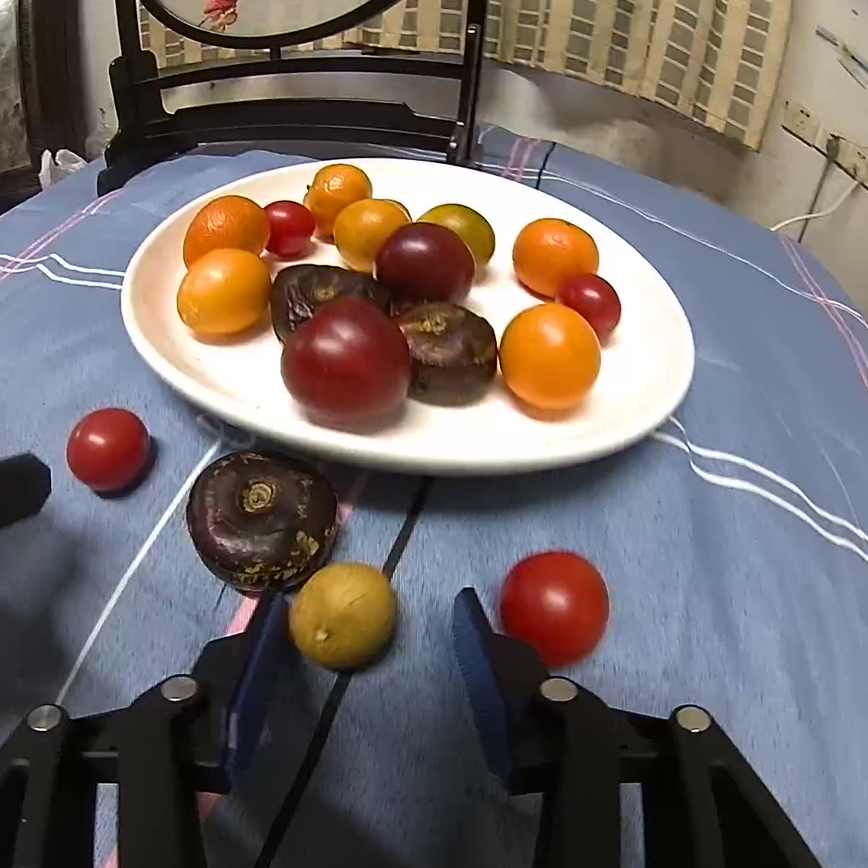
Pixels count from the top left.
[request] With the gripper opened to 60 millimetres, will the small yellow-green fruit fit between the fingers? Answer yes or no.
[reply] yes
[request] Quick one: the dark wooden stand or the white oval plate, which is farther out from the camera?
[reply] The dark wooden stand sits farther back.
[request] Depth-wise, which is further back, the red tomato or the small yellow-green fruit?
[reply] It's the red tomato.
